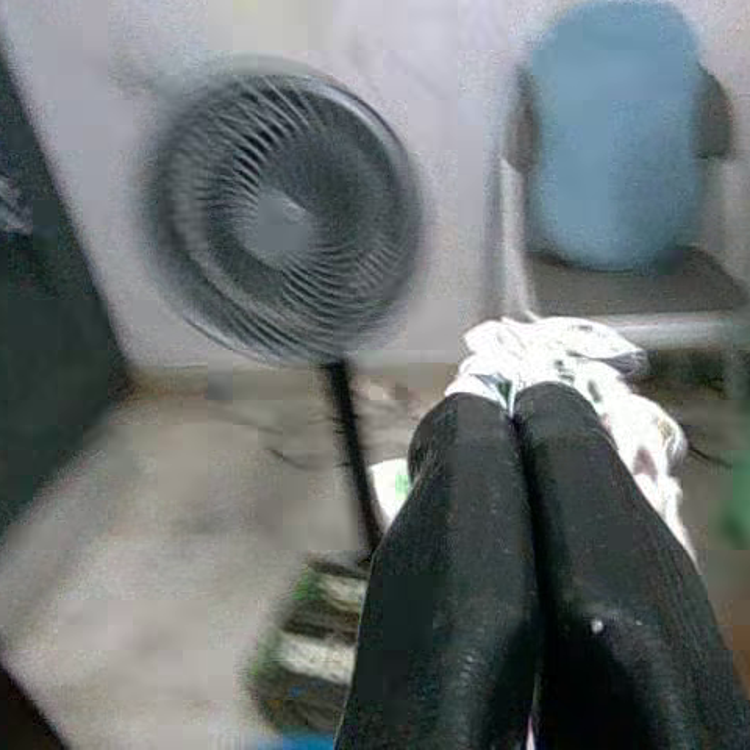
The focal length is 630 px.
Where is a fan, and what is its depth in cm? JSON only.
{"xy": [286, 194], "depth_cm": 54.7}
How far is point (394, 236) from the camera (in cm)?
56.6
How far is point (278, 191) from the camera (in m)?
0.547
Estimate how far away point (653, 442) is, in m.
0.112
